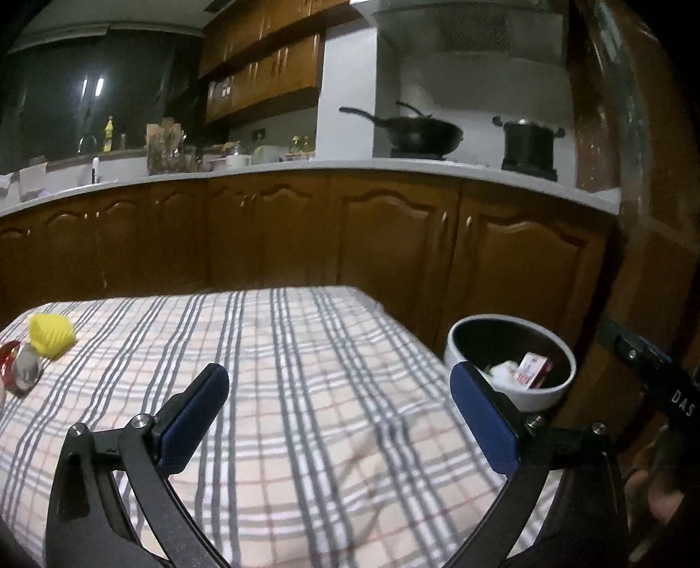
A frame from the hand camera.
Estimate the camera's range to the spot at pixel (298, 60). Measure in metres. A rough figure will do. Looks like 1.10 metres.
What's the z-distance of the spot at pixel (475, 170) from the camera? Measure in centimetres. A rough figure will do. It's about 59 centimetres away.
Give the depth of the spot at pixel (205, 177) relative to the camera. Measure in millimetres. Maybe 1347 millimetres.
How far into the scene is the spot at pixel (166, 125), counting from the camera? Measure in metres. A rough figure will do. Maybe 1.30 metres.
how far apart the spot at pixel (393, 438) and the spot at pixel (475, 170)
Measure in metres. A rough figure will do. About 0.66 metres apart.
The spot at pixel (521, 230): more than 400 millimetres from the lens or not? Yes.
